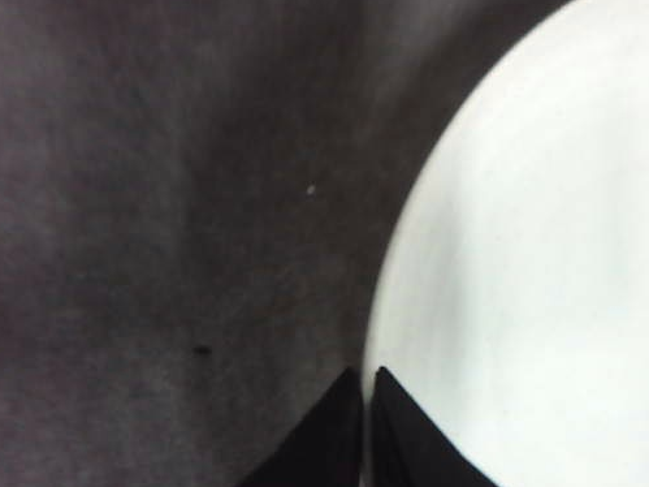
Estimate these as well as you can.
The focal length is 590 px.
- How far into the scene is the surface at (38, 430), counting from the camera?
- Around 145 millimeters.
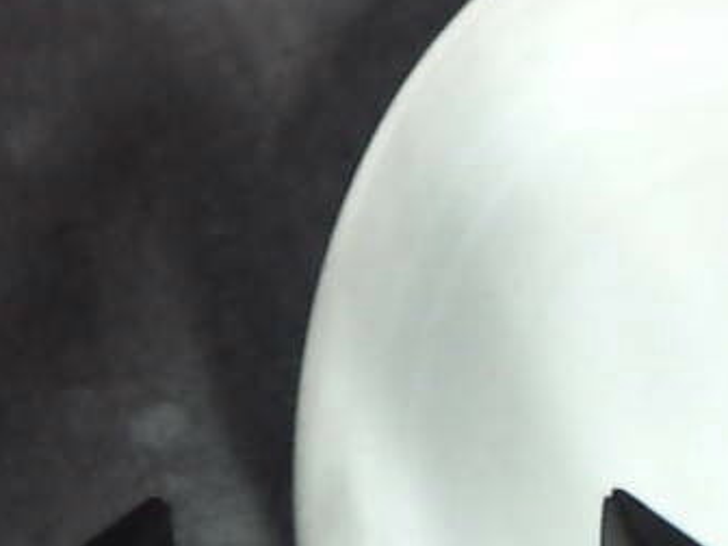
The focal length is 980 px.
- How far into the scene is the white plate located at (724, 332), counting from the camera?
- Around 191 millimeters.
